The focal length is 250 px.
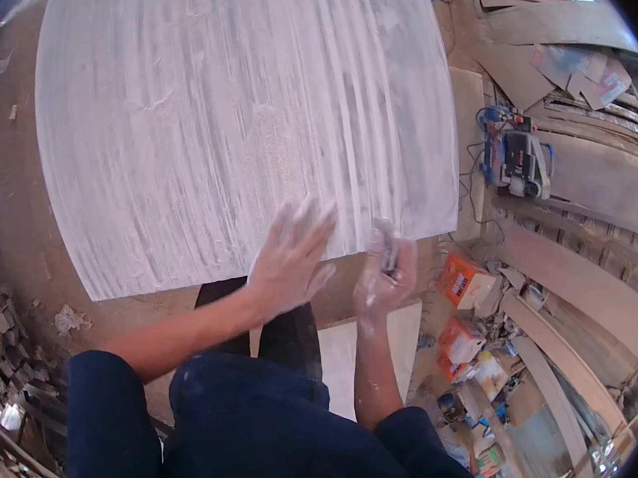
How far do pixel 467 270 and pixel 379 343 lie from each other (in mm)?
1164

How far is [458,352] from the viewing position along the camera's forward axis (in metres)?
1.432

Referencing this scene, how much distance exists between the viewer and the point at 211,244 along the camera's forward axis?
34.9cm

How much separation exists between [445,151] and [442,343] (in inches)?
67.09

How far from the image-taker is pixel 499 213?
128.4 centimetres

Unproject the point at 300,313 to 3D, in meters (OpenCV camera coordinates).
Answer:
(-0.043, 0.183, 0.599)

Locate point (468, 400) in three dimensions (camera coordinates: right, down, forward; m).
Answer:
(1.453, 1.524, 1.725)

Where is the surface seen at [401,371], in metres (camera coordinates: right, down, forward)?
(0.468, 0.728, 1.211)

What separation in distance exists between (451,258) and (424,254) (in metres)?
0.208

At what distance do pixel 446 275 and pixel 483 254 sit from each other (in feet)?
1.073

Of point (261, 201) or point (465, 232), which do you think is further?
point (465, 232)

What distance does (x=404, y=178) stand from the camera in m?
0.363

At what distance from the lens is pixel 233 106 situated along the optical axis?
0.921 ft

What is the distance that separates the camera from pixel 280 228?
0.324 metres

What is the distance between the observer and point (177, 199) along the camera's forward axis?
0.315 meters

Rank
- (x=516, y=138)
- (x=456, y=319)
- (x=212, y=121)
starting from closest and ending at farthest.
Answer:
(x=212, y=121)
(x=516, y=138)
(x=456, y=319)

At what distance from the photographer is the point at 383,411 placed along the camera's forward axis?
1.057ft

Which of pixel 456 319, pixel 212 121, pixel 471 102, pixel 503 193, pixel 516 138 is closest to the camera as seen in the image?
pixel 212 121

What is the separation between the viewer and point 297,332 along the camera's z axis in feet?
1.851

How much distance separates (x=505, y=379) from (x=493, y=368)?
0.511 feet

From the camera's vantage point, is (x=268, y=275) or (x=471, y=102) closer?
(x=268, y=275)

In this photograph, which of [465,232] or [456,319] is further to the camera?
[456,319]

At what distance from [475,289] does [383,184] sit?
1.223 metres
